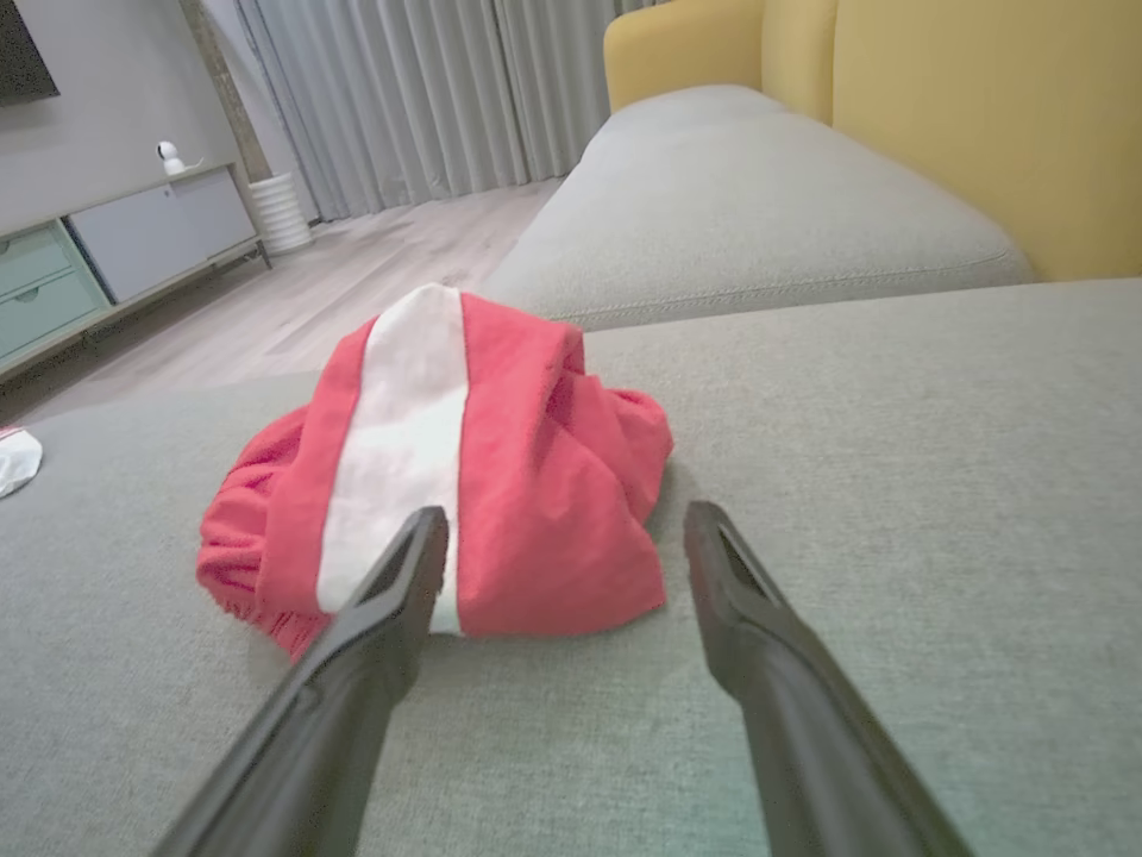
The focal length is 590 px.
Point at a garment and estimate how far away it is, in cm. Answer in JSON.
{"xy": [458, 420], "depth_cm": 19.1}
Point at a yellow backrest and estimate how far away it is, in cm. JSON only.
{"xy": [1109, 117], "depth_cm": 43.0}
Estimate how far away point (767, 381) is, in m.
0.29
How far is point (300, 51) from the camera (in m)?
3.27
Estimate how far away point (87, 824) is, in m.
0.17
